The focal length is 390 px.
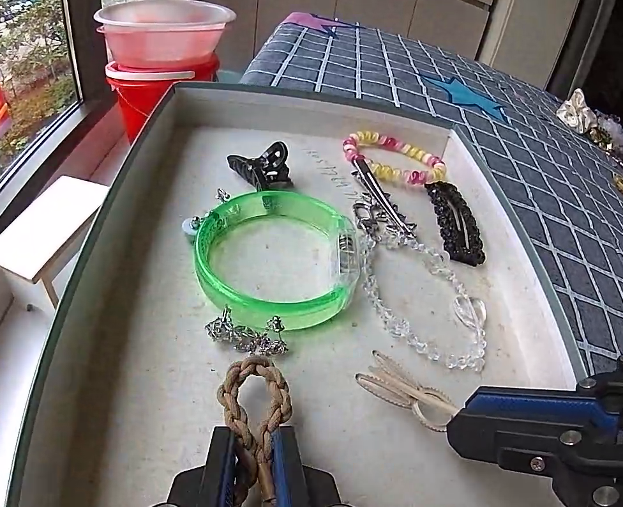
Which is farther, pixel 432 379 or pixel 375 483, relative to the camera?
pixel 432 379

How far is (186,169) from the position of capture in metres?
0.23

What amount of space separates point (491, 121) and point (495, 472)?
1.299 ft

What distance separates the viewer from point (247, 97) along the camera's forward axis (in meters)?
0.26

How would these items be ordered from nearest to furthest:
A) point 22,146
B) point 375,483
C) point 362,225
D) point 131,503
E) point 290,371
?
point 131,503 < point 375,483 < point 290,371 < point 362,225 < point 22,146

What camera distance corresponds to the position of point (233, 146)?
0.838 feet

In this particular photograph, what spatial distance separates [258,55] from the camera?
0.41 meters

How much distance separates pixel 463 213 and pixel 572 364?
11.7cm

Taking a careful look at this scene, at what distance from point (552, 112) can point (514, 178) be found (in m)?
0.40

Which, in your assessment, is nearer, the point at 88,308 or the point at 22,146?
the point at 88,308

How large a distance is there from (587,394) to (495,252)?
124 millimetres

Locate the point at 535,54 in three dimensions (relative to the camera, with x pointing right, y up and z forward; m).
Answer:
(0.885, 0.820, 1.224)

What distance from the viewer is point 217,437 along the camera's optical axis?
10.3 centimetres

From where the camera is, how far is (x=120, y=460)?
0.362ft

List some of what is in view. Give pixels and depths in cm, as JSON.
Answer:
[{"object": "tray", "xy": [149, 131], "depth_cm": 20.4}, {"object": "braid", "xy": [254, 393], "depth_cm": 13.6}]

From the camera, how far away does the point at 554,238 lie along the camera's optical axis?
273 mm

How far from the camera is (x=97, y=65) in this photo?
1025 mm

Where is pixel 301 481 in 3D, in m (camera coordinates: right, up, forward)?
(-0.001, -0.054, 0.083)
